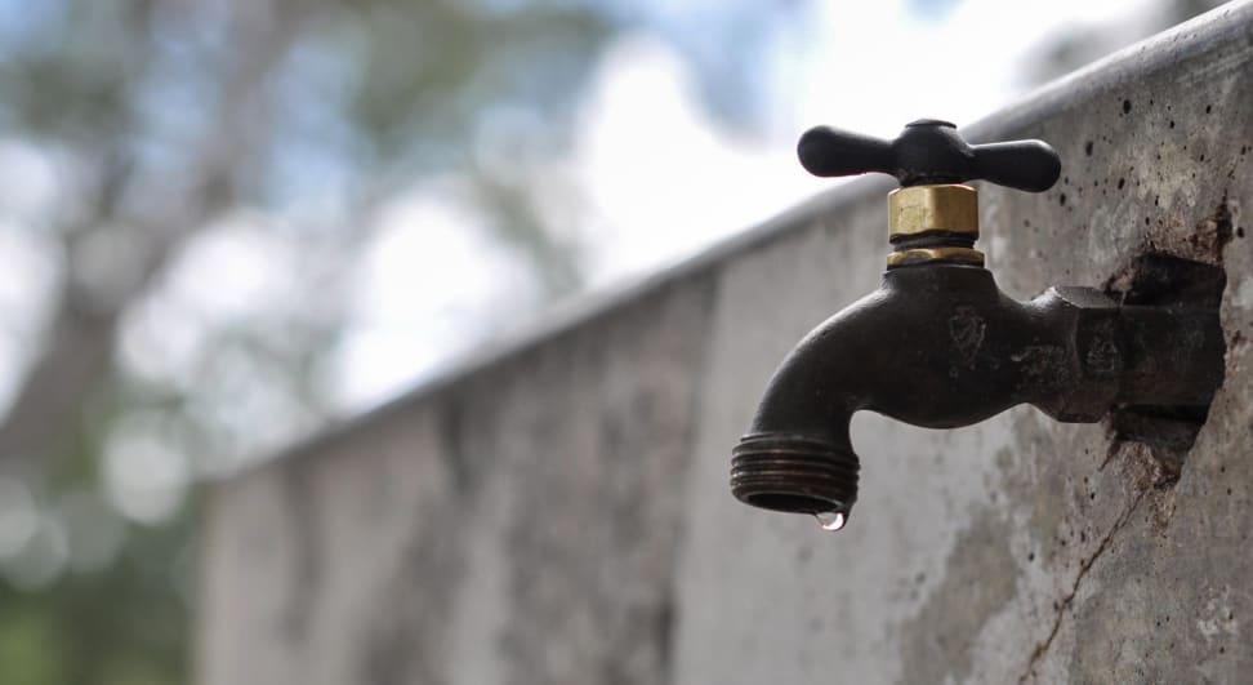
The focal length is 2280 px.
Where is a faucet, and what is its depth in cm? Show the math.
Location: (955, 332)
Opposite edges: (770, 382), (1218, 289)
Span in pixels = sqrt((1218 - 770)**2 + (382 - 289)**2) = 458 px
True span ~ 10.0 cm
Depth = focal length * true span / span in pixels = 2280 * 10.0 / 458 = 49.8 cm
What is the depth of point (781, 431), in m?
0.480
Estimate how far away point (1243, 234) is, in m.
0.510
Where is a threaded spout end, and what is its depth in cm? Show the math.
Location: (794, 474)
Opposite edges: (731, 466), (856, 483)
Span in pixels = sqrt((856 - 731)**2 + (483 - 466)**2) = 126 px
True span ~ 2.6 cm
Depth = focal length * true span / span in pixels = 2280 * 2.6 / 126 = 47.0 cm
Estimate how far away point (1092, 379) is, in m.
0.504
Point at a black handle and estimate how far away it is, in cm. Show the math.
Location: (931, 158)
Opposite edges: (797, 147), (1060, 165)
Span in pixels = sqrt((1060 - 797)**2 + (165 - 147)**2) = 264 px
True span ~ 5.8 cm
Depth = focal length * true span / span in pixels = 2280 * 5.8 / 264 = 50.1 cm
